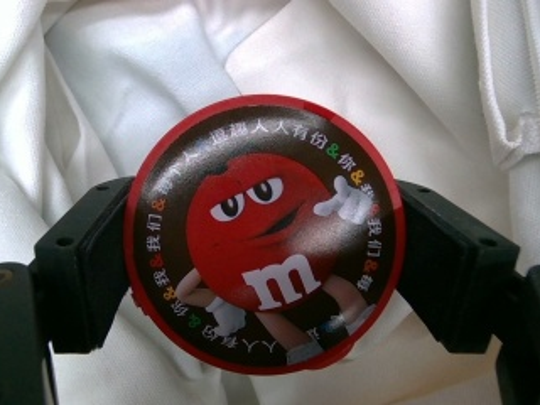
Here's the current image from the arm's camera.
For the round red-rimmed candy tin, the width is 5.7 centimeters.
